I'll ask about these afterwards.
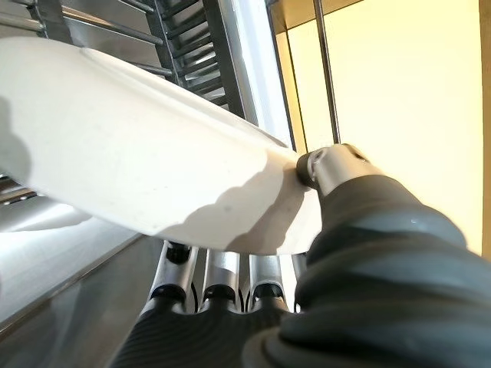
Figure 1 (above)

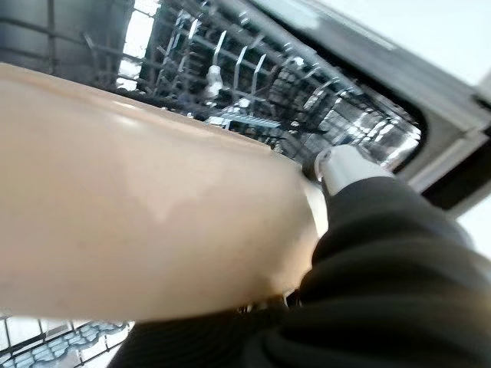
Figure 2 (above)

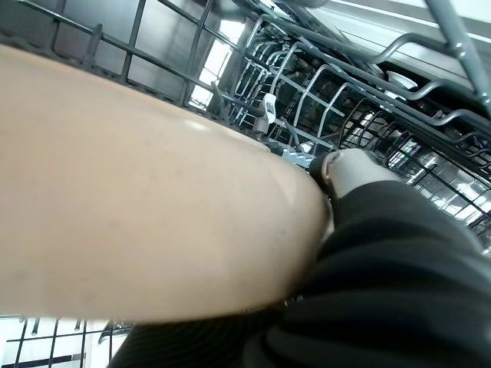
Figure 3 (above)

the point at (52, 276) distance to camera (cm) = 4.4
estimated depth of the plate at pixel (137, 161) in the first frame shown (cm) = 8.4
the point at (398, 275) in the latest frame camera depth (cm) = 4.8
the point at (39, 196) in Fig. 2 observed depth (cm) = 6.3
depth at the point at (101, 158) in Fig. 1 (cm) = 8.0
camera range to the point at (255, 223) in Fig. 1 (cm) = 9.9
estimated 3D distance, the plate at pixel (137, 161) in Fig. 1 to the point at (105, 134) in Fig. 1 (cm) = 1.4
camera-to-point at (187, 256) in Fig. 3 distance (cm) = 5.4
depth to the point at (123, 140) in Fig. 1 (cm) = 8.3
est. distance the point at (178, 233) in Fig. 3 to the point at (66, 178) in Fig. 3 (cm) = 2.4
